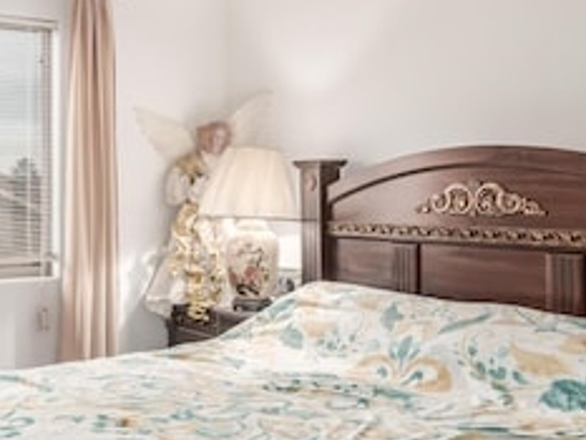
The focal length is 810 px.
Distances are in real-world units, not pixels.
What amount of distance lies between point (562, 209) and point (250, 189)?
53.9 inches

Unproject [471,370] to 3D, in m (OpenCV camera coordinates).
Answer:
(0.50, 0.45, 2.61)

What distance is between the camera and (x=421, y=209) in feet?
11.0

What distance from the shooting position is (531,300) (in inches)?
118

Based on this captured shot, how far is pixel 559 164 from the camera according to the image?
117 inches

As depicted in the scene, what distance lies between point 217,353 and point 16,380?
834mm

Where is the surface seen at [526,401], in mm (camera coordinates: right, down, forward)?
(617, 496, 2459)

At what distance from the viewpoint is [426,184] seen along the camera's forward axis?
11.0 ft

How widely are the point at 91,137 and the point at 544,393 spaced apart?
2250 mm

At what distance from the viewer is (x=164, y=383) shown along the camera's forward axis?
2.57 metres

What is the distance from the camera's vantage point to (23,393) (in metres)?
2.34

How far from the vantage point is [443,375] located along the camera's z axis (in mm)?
2632

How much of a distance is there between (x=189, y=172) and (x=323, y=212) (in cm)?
88

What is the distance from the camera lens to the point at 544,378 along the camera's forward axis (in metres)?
2.48

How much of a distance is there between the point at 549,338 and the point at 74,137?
2.19 m

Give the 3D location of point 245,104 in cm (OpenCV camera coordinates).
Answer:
(-26, -60, 421)

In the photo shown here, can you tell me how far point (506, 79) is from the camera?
3248 mm
